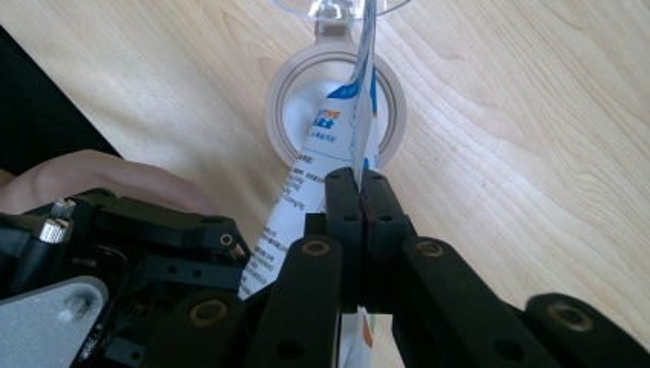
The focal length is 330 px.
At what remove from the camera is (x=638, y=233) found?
29.5 centimetres

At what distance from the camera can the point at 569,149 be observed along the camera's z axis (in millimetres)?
287

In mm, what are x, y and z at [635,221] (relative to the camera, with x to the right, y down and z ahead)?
(276, 34, 294)

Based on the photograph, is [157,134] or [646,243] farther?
[646,243]

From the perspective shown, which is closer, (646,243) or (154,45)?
(154,45)

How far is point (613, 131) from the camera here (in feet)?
0.944

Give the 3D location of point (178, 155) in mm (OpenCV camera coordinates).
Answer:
(-119, -23, 271)

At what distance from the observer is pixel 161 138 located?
0.886 ft

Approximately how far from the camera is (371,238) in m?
0.080

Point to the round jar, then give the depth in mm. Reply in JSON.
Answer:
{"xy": [302, 109], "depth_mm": 186}

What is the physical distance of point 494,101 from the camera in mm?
281

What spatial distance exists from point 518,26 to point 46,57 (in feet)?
1.264

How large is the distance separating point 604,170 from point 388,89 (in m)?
0.238

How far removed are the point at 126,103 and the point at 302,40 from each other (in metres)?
0.151

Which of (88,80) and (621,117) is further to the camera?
(621,117)

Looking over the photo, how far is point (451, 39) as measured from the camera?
27.6 centimetres

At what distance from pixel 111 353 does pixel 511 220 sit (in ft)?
0.968

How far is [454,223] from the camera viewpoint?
28.6 centimetres
